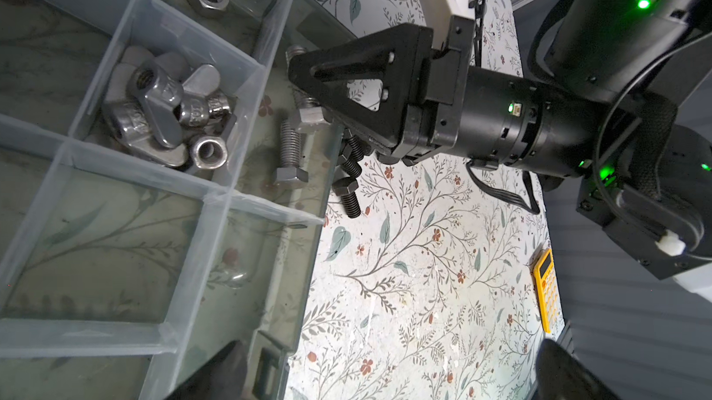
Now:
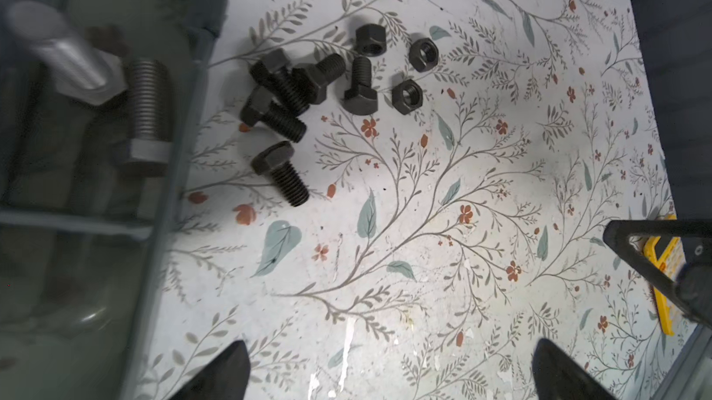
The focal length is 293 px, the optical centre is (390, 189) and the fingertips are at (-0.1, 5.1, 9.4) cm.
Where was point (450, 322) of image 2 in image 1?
[426, 306]
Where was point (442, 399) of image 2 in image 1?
[420, 359]
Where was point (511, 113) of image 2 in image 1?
[462, 172]
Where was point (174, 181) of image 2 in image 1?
[292, 195]
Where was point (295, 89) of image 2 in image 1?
[356, 145]
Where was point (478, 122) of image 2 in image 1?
[445, 175]
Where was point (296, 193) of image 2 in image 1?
[355, 209]
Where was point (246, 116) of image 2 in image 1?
[337, 160]
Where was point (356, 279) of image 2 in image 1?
[377, 270]
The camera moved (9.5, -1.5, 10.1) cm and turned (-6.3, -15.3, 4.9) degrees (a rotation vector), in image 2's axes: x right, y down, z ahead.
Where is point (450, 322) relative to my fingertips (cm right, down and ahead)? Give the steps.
In image 1: (426, 306)
Lens distortion: small
Without the rotation = (426, 306) rotated by (6.3, 15.3, -4.9) degrees = (516, 270)
Shift in x = 516 - 450 = 66 px
Pixels from centre = 516 - 390 = 126 px
Depth = (focal length · move right - pixels from centre · move ahead) / shift = (293 · 9.5 - 126 · 10.1) / 66 = (2783.5 - 1272.6) / 66 = 1510.9 / 66 = 22.9 cm
Right of the camera ≈ 4.7 cm
Down from the camera ≈ 9.7 cm
From the fingertips = (right, down, depth) - fingertips = (4.7, 9.7, 22.9) - (-0.1, 5.1, 9.4) = (4.8, 4.6, 13.5) cm
If I closed now, would that point be between the fingertips? no
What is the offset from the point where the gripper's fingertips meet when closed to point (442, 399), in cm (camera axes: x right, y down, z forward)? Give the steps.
In image 1: (420, 359)
Lens distortion: small
Without the rotation = (420, 359) rotated by (6.3, 15.3, -4.9) degrees = (513, 322)
Shift in y = 322 - 399 = -77 px
Pixels from centre = 322 - 189 = 133 px
Depth = (focal length · move down - pixels from centre · move ahead) / shift = (293 · (-1.5) - 133 · 10.1) / (-77) = (-439.5 - 1343.3) / (-77) = -1782.8 / (-77) = 23.2 cm
Right of the camera ≈ 4.1 cm
Down from the camera ≈ 15.6 cm
From the fingertips = (right, down, depth) - fingertips = (4.1, 15.6, 23.2) - (-0.1, 5.1, 9.4) = (4.2, 10.5, 13.8) cm
If I closed now, would that point be between the fingertips? no
